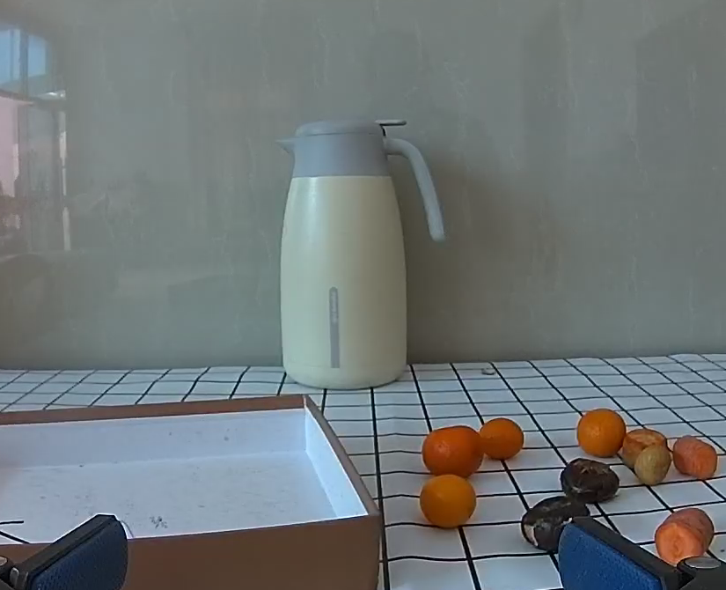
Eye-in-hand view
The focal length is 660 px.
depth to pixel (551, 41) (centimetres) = 75.5
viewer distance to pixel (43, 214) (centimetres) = 77.1
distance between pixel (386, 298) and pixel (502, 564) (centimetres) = 37.3
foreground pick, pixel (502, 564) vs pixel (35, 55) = pixel (502, 564)
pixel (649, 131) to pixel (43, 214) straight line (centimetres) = 77.5
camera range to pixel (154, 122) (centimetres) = 76.2
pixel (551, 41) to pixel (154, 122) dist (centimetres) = 49.6
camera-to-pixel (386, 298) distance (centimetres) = 67.8
